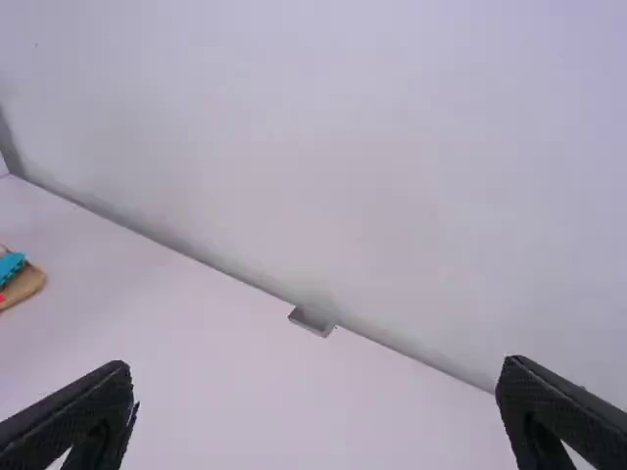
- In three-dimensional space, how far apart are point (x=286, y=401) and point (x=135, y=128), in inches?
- 18.6 in.
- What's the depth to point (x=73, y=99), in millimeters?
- 649 mm.
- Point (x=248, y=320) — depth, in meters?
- 0.549 m.
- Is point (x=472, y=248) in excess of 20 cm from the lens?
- Yep.
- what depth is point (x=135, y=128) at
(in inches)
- 23.9 in.
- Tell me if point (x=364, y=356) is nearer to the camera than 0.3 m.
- Nope.
